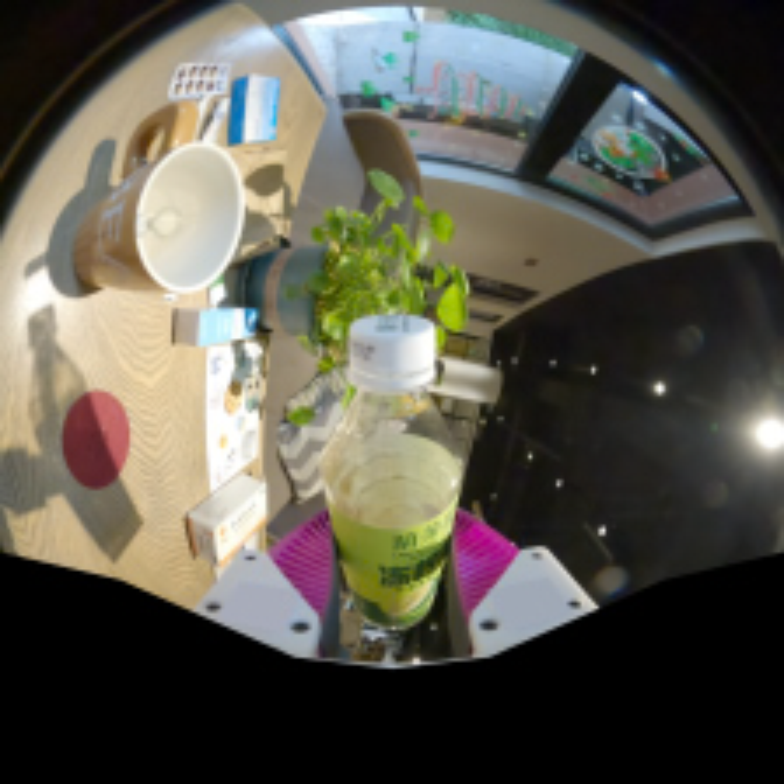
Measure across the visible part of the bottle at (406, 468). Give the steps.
Actual size ~ 4.4 cm
Edges: (327, 485), (457, 458)
Size in the image = sqrt((457 - 327)**2 + (485 - 458)**2) = 133 px
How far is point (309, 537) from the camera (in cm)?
10.7
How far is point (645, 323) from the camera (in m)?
1.914
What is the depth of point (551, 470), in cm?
356.7
